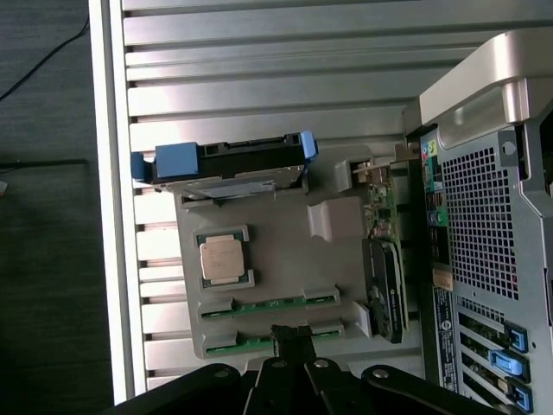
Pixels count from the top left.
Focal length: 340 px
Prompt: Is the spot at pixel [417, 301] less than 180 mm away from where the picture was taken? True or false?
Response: False

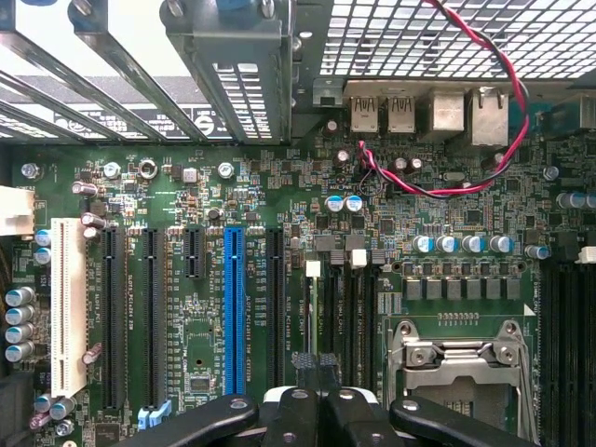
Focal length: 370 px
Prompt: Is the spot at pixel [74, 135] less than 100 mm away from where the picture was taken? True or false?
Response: False

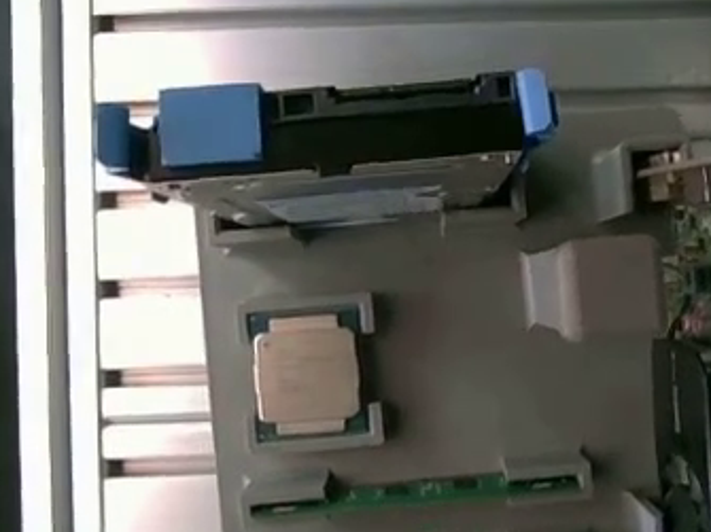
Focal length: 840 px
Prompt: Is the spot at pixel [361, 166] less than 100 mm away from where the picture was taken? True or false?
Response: False

